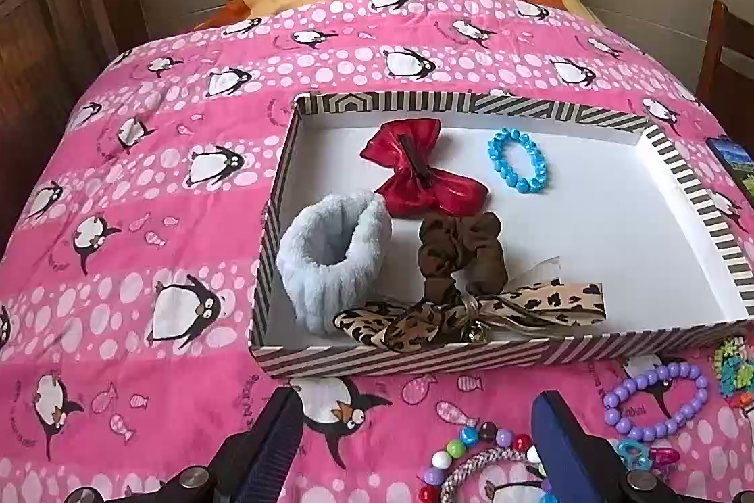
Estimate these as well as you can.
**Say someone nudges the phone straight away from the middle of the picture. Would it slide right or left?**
right

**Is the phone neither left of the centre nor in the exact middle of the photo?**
yes

